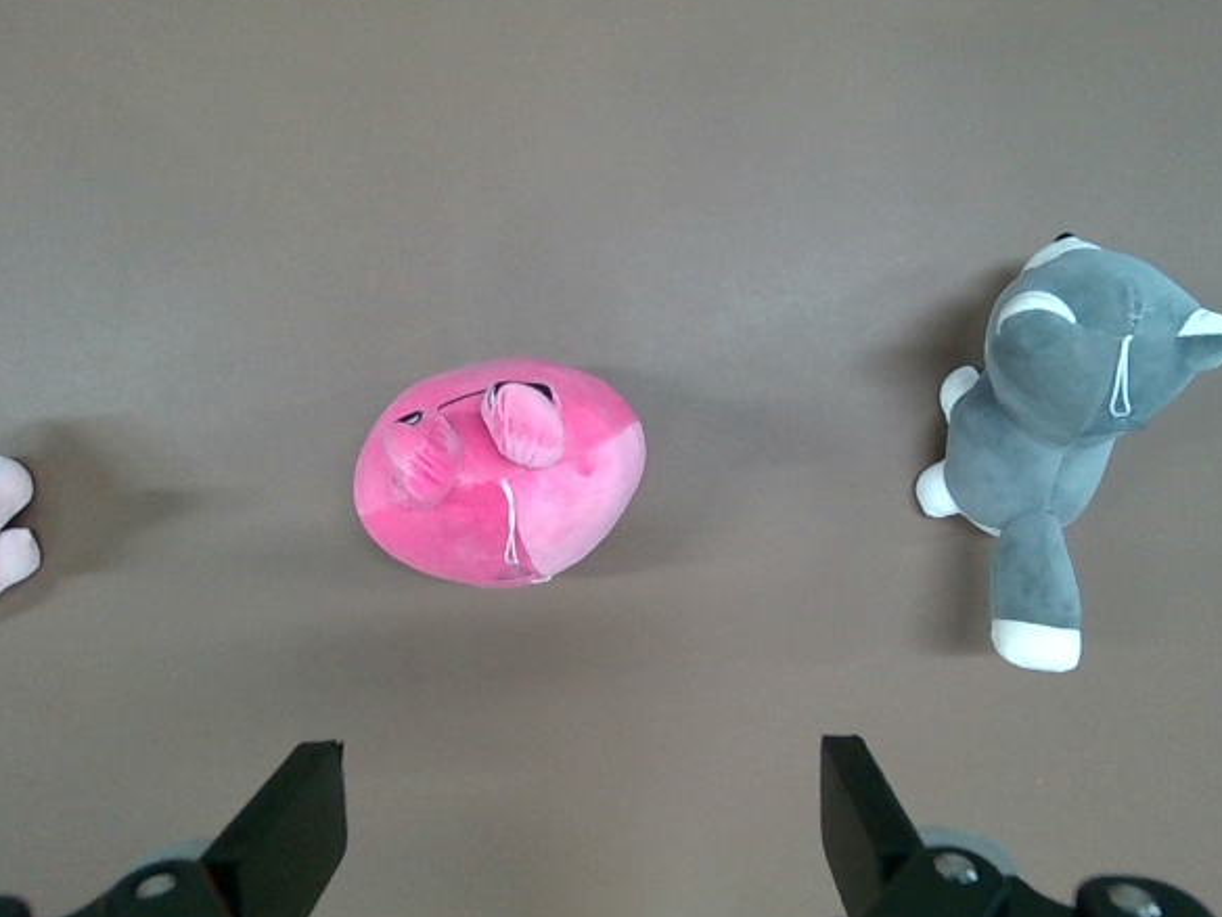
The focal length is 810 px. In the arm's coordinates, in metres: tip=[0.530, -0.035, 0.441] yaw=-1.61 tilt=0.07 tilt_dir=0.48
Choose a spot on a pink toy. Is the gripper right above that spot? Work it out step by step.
Pink toy: pixel (499, 470)
Where the gripper would land: (637, 503)
Error right in the image ≈ -0.072 m
Error up in the image ≈ 0.038 m
Image right, in the arm's axes = (cos(yaw), sin(yaw)) = (cos(-1.61), sin(-1.61)) = (-0.039, -0.999)
Image up, in the arm's axes = (-sin(yaw), cos(yaw)) = (0.999, -0.039)
Move = error right * image right + error up * image up = -0.072 * (-0.039, -0.999) + 0.038 * (0.999, -0.039) = (0.041, 0.070) m
Target = tip + move = (0.530, -0.035) + (0.041, 0.070) = (0.571, 0.035) m
Distance to move = sqrt(0.041^2 + 0.070^2) = 0.081 m
Lined up (within 0.02 m)? 0.081 >= 0.02, so no
